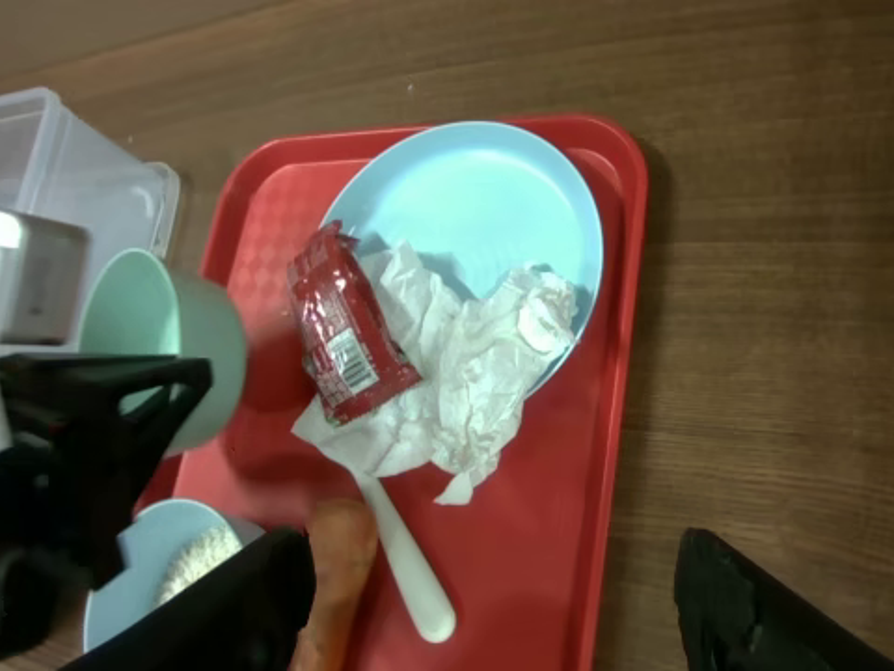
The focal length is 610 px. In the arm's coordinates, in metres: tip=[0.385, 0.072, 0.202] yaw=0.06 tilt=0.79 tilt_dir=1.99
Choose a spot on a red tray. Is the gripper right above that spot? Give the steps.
Red tray: pixel (514, 548)
Where the gripper would land: (641, 534)
Offset right in the picture: about -0.062 m
Offset up in the picture: about -0.008 m
Picture right, in the arm's axes = (cos(yaw), sin(yaw)) = (cos(0.06), sin(0.06)) = (0.998, 0.060)
Picture up, in the arm's axes = (-sin(yaw), cos(yaw)) = (-0.060, 0.998)
Move = offset right * picture right + offset up * picture up = -0.062 * (0.998, 0.060) + (-0.008) * (-0.060, 0.998) = (-0.061, -0.012) m
Goal = tip + move = (0.385, 0.072) + (-0.061, -0.012) = (0.324, 0.060) m
Length of the move = sqrt((-0.061)^2 + (-0.012)^2) = 0.062 m
Lined up (within 0.02 m)? 0.062 >= 0.02, so no
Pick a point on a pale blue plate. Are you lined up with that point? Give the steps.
Pale blue plate: pixel (472, 192)
Where the gripper would land: (641, 534)
Offset right in the picture: about -0.085 m
Offset up in the picture: about 0.194 m
Picture right, in the arm's axes = (cos(yaw), sin(yaw)) = (cos(0.06), sin(0.06)) = (0.998, 0.060)
Picture up, in the arm's axes = (-sin(yaw), cos(yaw)) = (-0.060, 0.998)
Move = offset right * picture right + offset up * picture up = -0.085 * (0.998, 0.060) + 0.194 * (-0.060, 0.998) = (-0.096, 0.189) m
Goal = tip + move = (0.385, 0.072) + (-0.096, 0.189) = (0.289, 0.261) m
Length of the move = sqrt((-0.096)^2 + 0.189^2) = 0.212 m
Lined up (within 0.02 m)? 0.212 >= 0.02, so no
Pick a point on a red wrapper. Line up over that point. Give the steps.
Red wrapper: pixel (360, 369)
Where the gripper would land: (641, 534)
Offset right in the picture: about -0.134 m
Offset up in the picture: about 0.081 m
Picture right, in the arm's axes = (cos(yaw), sin(yaw)) = (cos(0.06), sin(0.06)) = (0.998, 0.060)
Picture up, in the arm's axes = (-sin(yaw), cos(yaw)) = (-0.060, 0.998)
Move = offset right * picture right + offset up * picture up = -0.134 * (0.998, 0.060) + 0.081 * (-0.060, 0.998) = (-0.139, 0.073) m
Goal = tip + move = (0.385, 0.072) + (-0.139, 0.073) = (0.246, 0.145) m
Length of the move = sqrt((-0.139)^2 + 0.073^2) = 0.157 m
Lined up already (within 0.02 m)? 0.157 >= 0.02, so no
